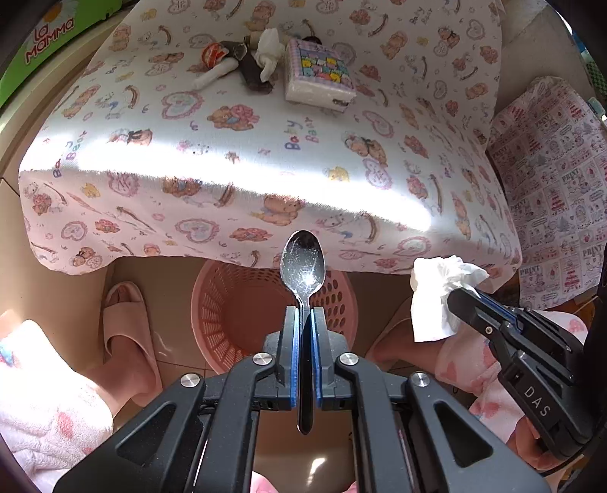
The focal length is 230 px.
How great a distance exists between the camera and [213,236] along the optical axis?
0.581ft

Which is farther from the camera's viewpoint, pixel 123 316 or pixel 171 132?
pixel 123 316

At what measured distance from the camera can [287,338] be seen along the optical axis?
93 millimetres

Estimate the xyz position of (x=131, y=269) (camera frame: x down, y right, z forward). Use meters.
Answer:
(0.037, -0.394, 0.432)

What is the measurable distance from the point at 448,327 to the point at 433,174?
0.450 ft

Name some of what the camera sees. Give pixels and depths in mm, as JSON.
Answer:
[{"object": "crumpled white tissue", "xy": [436, 300], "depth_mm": 137}, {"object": "round pink plastic basket", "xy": [227, 322], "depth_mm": 475}, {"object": "shiny metal spoon", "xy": [303, 265], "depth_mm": 131}]

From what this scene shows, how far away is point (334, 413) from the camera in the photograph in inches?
18.97

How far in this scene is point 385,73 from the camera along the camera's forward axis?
8.94 inches

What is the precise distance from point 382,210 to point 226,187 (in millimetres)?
98

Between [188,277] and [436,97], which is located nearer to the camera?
[436,97]

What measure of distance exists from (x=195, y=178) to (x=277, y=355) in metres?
0.097

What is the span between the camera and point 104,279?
0.357 m

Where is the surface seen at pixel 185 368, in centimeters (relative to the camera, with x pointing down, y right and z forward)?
(25.0, -25.3, 41.6)

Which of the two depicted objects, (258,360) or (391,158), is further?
(391,158)

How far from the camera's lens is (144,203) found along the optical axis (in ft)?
0.393

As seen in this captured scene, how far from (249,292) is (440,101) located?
1.742 feet

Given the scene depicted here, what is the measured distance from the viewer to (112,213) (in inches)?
5.13

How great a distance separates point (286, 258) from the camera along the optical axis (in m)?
0.130
